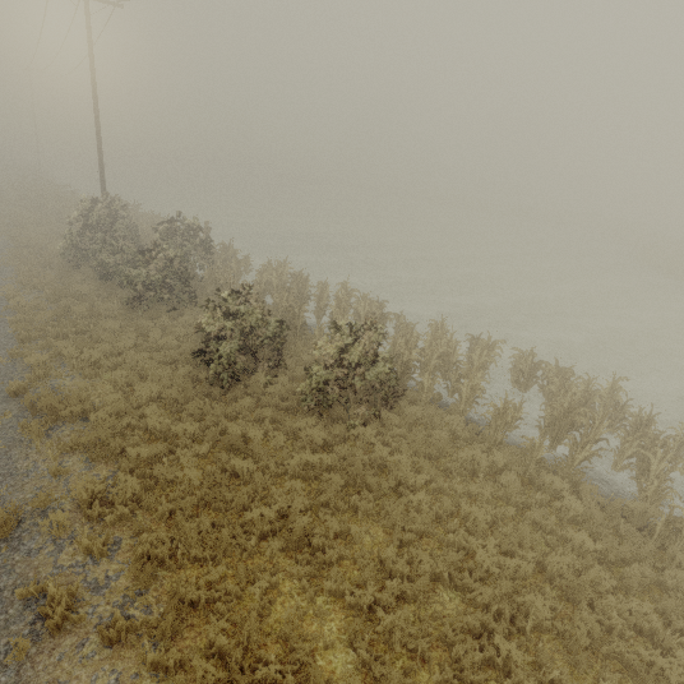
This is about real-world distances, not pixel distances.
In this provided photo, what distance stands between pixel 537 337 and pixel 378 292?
340 inches

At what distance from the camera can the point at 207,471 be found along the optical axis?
9.10m

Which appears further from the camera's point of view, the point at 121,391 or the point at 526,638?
the point at 121,391

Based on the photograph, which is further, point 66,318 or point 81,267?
point 81,267

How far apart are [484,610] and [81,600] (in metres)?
6.77

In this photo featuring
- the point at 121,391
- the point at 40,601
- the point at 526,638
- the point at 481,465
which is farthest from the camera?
the point at 121,391

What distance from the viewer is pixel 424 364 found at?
14.2 m

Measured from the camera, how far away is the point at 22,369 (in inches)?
469

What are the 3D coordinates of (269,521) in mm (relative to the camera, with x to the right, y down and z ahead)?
(-1498, 3678, 8274)

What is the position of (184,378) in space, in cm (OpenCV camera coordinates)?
(-499, 114, 1261)

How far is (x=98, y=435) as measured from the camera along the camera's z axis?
8.96m

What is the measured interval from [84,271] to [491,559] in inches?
834

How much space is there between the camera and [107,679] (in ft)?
17.9

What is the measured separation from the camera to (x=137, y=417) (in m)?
10.5

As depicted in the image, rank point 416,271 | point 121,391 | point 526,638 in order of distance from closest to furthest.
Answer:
1. point 526,638
2. point 121,391
3. point 416,271

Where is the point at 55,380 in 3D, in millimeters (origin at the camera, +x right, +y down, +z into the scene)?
(-8454, 1141, 11608)

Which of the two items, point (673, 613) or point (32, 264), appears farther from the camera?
point (32, 264)

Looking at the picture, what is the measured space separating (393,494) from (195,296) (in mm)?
12065

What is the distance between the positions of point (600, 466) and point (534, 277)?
23.0 m
